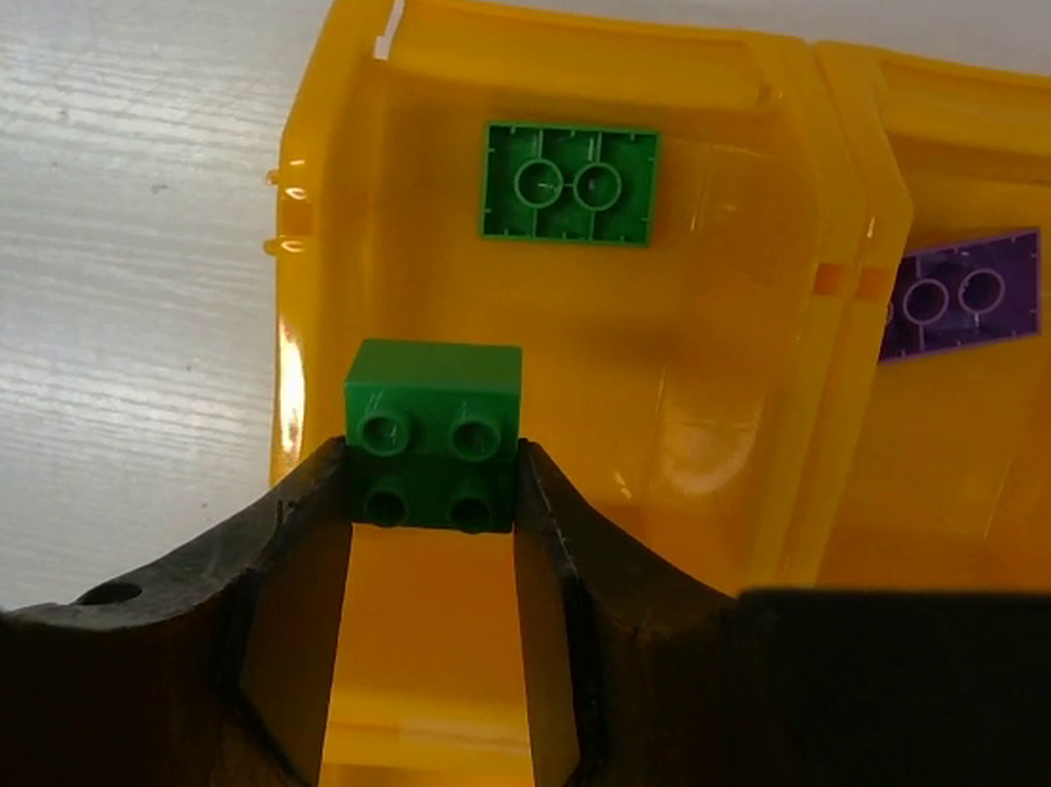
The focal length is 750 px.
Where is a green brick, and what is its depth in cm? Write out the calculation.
Position in the image: (568, 184)
Edges: (486, 179), (653, 188)
Span in the image = sqrt((653 - 486)**2 + (188 - 179)**2) = 167 px
Physical span ~ 4.5 cm
Depth = focal length * physical span / span in the image = 750 * 4.5 / 167 = 20.2 cm
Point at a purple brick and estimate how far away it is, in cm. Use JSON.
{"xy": [960, 294], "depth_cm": 21.2}
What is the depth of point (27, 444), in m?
0.25
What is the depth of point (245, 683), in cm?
7.3
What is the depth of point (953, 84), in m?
0.18
